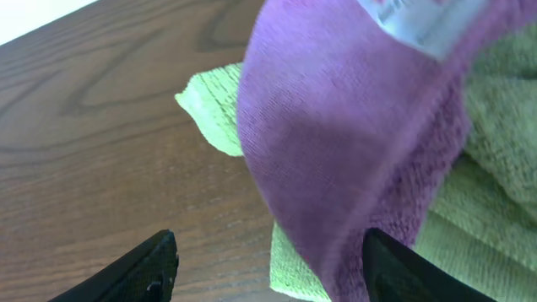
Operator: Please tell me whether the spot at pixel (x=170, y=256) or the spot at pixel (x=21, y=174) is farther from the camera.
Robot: the spot at pixel (x=21, y=174)
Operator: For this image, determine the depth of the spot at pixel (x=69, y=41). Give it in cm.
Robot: 25.9cm
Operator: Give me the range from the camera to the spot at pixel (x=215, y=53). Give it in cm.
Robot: 20.5cm
